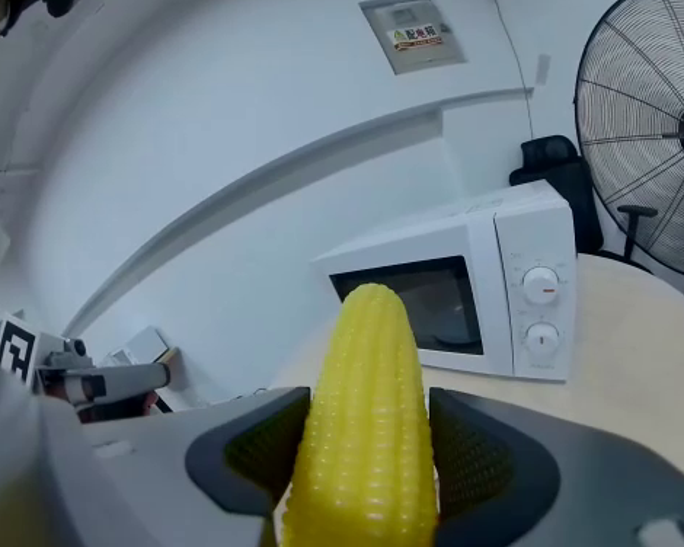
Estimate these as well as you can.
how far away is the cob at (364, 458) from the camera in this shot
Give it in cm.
around 5.6 cm
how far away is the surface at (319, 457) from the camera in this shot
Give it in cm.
around 6.1 cm
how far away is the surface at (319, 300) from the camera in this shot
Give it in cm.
around 141.4 cm
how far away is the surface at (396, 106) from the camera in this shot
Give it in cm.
around 94.1 cm
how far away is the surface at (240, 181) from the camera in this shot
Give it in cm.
around 115.5 cm
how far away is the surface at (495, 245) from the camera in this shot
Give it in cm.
around 20.1 cm
